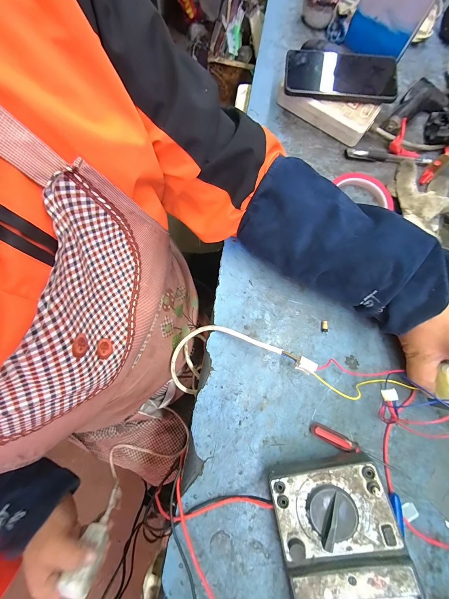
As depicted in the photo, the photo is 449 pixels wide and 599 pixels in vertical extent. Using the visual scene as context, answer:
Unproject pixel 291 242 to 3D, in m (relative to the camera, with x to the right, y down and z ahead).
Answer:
(0.074, -0.063, 0.264)

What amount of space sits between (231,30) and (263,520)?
897mm

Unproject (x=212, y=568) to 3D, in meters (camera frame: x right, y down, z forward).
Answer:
(-0.013, 0.293, 0.260)

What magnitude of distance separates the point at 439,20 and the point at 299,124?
348mm

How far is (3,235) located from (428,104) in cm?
58.0

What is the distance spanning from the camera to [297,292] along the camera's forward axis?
1.074ft

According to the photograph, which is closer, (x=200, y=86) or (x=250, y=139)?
(x=200, y=86)

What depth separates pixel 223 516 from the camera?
0.270m

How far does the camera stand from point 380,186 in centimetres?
35.3

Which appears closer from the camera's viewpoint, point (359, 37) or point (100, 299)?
point (100, 299)

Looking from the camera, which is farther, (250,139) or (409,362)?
(409,362)

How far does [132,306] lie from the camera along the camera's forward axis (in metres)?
0.229

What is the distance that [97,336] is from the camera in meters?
0.191

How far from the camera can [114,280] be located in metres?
0.211

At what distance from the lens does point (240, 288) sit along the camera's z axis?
327 mm

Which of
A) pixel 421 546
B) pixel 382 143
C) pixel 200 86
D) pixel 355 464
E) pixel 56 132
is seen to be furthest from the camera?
pixel 382 143

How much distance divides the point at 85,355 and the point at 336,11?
626 mm

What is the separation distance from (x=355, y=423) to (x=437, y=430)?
0.102 m

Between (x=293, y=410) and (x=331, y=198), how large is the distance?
0.819 ft

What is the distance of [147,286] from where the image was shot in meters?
0.251

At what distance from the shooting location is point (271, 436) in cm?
28.8

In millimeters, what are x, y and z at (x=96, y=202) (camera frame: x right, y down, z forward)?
(-95, -72, 177)

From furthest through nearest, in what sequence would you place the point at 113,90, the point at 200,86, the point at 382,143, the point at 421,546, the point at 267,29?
1. the point at 267,29
2. the point at 382,143
3. the point at 421,546
4. the point at 200,86
5. the point at 113,90
